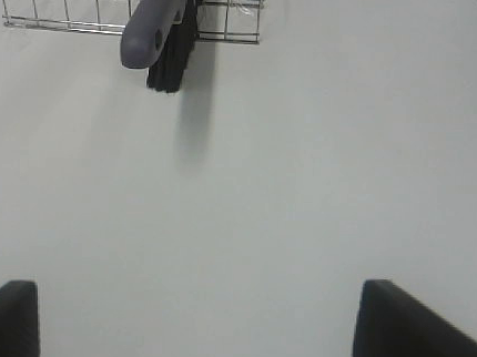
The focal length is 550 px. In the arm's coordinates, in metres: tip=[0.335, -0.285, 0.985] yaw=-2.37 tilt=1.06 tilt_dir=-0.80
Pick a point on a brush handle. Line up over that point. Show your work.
Brush handle: pixel (161, 6)
Spot straight below the gripper: below the image
Gap right in the image: about -0.023 m
Gap up in the image: about 0.335 m
Image right, in the arm's axes = (cos(yaw), sin(yaw)) = (cos(-2.37), sin(-2.37)) = (-0.717, -0.697)
Image up, in the arm's axes = (-sin(yaw), cos(yaw)) = (0.697, -0.717)
Move = gap right * image right + gap up * image up = -0.023 * (-0.717, -0.697) + 0.335 * (0.697, -0.717) = (0.250, -0.224) m
Goal = tip + move = (0.335, -0.285) + (0.250, -0.224) = (0.585, -0.509) m
Distance to move = sqrt(0.250^2 + (-0.224)^2) = 0.336 m
Lined up already (within 0.02 m)? 0.336 >= 0.02, so no
